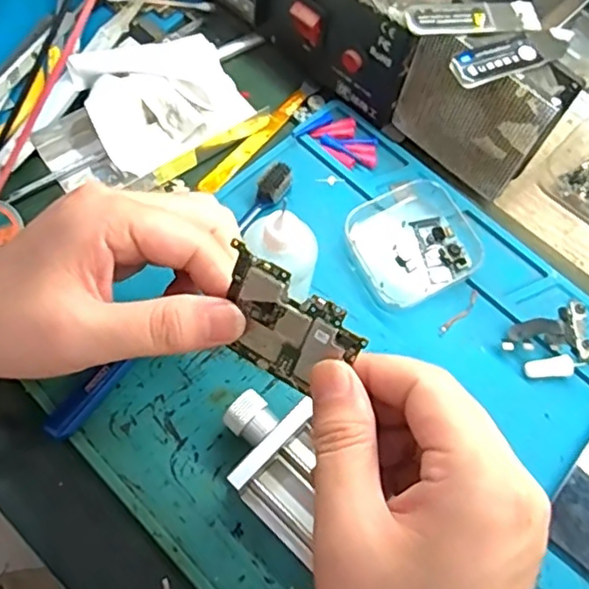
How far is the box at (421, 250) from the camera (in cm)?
34.8
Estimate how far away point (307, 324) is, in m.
0.23
